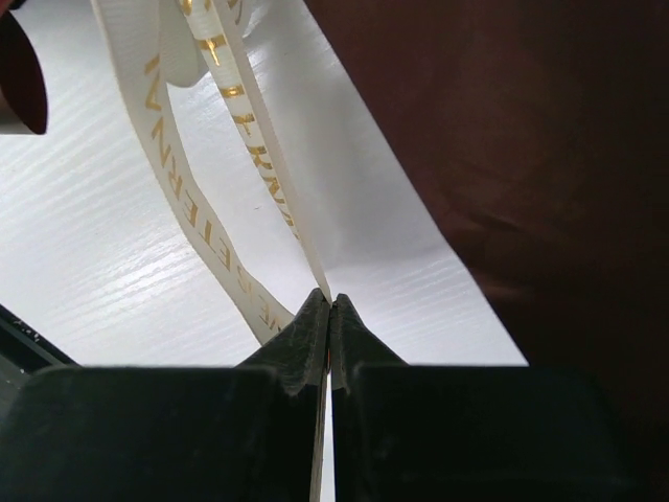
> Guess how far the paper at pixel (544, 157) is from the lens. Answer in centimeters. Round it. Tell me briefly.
Close to 13 centimetres.
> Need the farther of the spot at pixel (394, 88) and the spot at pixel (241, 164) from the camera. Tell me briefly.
The spot at pixel (241, 164).
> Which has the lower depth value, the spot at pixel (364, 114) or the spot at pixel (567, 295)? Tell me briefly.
The spot at pixel (364, 114), it seems.
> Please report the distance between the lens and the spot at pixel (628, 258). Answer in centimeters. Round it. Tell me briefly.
15 centimetres.
